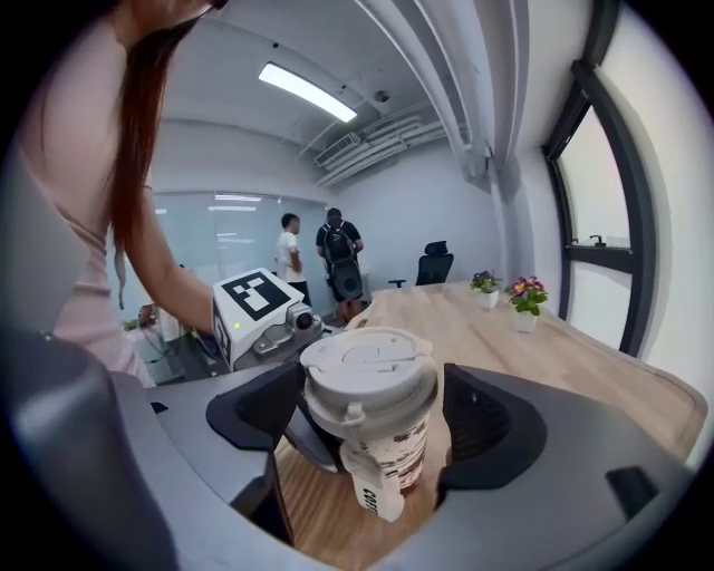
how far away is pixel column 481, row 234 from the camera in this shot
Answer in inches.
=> 84.9 inches
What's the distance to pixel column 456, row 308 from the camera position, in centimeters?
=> 66.1 centimeters
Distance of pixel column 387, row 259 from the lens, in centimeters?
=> 319.0 centimeters
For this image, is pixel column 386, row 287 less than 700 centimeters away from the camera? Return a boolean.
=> true
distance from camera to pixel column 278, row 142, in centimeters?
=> 242.7 centimeters
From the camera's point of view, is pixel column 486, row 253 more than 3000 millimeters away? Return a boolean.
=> false
